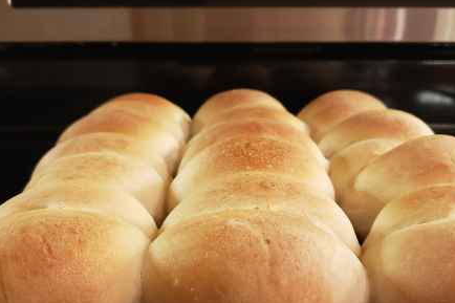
The distance between the lens and the baked bread roll at (x=253, y=280) is 11.3 inches.
